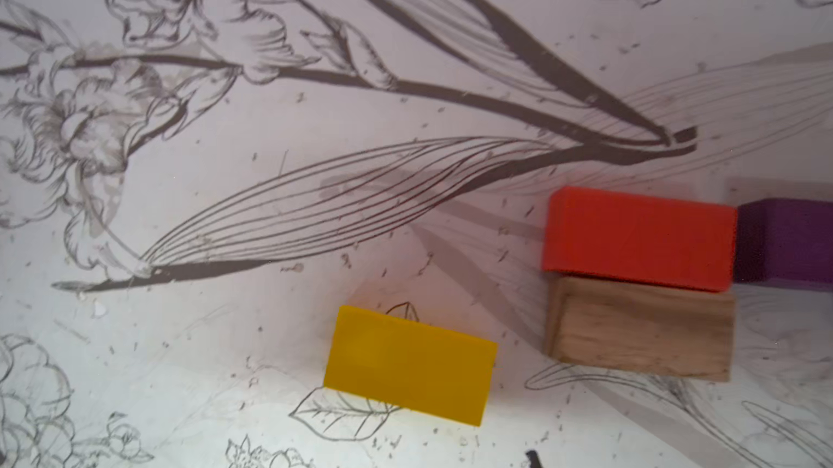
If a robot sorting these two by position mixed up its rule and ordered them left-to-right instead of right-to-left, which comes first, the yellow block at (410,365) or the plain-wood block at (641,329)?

the yellow block

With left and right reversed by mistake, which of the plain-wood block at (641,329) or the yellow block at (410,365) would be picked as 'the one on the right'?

the yellow block

